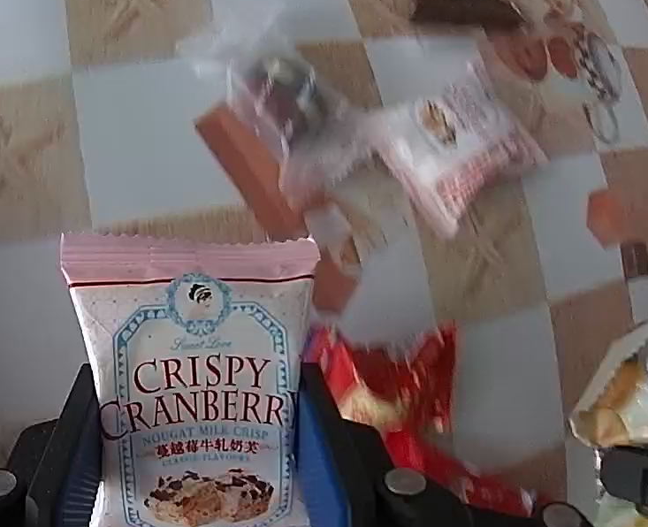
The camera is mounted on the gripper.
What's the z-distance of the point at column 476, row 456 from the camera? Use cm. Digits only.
22.1
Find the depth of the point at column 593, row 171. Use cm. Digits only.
26.4
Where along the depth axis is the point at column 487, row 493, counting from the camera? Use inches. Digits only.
8.3
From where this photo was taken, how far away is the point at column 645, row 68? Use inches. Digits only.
11.7
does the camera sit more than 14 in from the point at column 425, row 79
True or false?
false
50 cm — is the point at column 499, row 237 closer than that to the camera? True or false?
true
